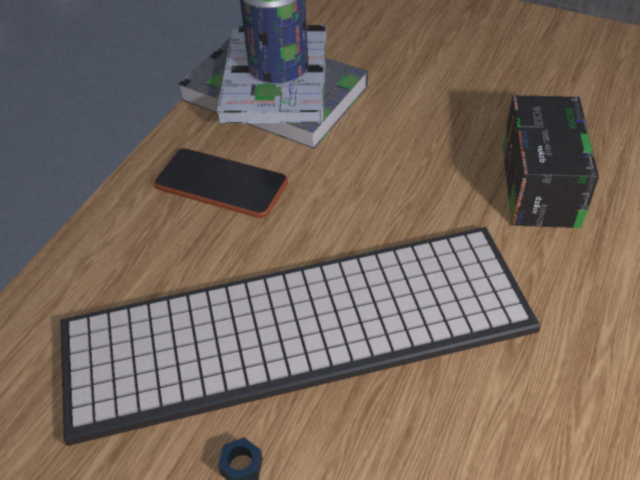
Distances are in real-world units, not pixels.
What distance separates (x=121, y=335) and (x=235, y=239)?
16.2 centimetres

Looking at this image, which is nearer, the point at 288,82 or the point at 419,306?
the point at 419,306

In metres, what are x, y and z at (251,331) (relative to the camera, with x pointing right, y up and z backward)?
(-0.063, -0.085, -0.690)

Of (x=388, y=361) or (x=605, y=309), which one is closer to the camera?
(x=388, y=361)

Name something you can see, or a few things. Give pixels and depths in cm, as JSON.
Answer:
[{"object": "nut", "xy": [237, 451], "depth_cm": 62.1}, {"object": "box", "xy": [548, 162], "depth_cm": 74.2}]

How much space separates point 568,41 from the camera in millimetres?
1007

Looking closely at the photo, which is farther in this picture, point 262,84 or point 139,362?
point 262,84

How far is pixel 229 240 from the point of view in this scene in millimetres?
788

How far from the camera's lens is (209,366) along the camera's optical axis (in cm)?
66.6

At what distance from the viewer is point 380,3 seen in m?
1.08

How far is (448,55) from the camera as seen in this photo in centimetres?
99.5

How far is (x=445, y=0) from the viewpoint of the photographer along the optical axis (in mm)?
1085

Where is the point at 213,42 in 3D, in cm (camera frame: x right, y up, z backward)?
(-32.5, 60.3, -227.9)

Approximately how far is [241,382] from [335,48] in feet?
1.75

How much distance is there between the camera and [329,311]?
2.309ft

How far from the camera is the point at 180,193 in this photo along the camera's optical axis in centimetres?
82.9

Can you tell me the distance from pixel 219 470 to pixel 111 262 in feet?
0.88

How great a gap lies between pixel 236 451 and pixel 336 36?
623 mm
